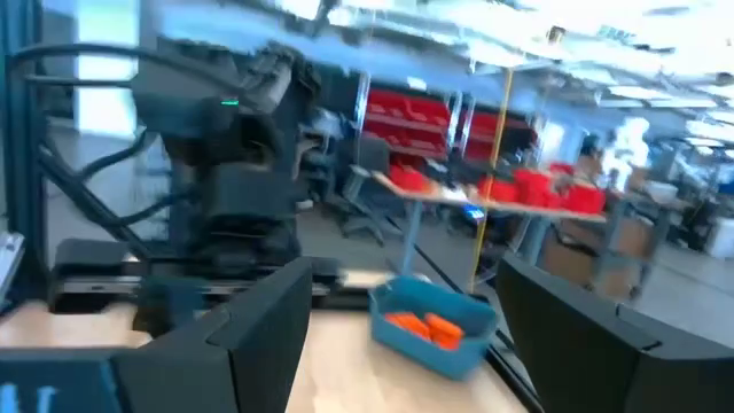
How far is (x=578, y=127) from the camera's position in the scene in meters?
4.334

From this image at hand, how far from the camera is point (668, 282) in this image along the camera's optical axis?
389.5 centimetres

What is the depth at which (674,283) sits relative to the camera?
3895mm

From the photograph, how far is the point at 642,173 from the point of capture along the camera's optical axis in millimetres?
3231

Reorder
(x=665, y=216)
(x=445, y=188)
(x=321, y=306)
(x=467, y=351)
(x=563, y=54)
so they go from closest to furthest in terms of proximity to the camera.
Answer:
(x=467, y=351) → (x=321, y=306) → (x=445, y=188) → (x=665, y=216) → (x=563, y=54)

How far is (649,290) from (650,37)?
8.721ft

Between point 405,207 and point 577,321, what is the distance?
12.553 feet

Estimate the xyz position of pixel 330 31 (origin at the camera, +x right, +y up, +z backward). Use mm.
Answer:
(-399, 1880, -3911)

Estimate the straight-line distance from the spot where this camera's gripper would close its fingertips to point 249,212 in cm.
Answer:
14.9

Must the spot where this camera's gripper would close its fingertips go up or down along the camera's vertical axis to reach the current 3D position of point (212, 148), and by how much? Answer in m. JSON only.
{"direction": "up", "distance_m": 0.060}

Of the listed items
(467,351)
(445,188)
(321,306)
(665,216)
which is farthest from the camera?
(665,216)

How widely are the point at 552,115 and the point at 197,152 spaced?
15.618ft

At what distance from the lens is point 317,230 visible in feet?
13.028

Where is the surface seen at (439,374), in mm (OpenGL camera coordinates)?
(108, -251, -558)

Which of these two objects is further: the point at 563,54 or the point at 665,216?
the point at 563,54

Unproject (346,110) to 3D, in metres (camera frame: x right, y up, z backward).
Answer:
(-0.225, 1.024, -3.863)

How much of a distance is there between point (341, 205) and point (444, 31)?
7.243ft

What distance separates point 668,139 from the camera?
4364 millimetres

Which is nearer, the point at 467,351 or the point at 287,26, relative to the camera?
the point at 467,351

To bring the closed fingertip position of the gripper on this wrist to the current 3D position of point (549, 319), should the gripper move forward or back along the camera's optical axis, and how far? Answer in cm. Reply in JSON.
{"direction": "back", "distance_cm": 3.0}

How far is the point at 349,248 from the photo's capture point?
3580 millimetres

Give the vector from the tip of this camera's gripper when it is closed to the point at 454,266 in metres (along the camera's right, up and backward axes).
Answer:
(0.787, -0.516, -3.322)

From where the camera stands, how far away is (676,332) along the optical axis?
6.2 cm

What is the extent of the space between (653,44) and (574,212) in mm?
2513

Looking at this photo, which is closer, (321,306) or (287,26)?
(321,306)

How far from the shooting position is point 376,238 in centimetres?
387.4

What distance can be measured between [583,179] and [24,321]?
3.716 m
